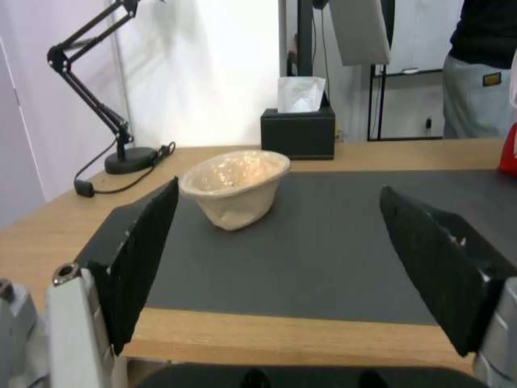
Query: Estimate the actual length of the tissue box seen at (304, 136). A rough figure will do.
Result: The longest side of the tissue box seen at (304, 136) is approximately 8 in.
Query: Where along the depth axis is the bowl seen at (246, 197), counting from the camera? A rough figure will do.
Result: From where the picture was taken, the bowl seen at (246, 197) is about 17 in away.
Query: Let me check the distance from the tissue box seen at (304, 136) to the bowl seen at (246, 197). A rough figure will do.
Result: The real-world distance between the tissue box seen at (304, 136) and the bowl seen at (246, 197) is approximately 14 in.
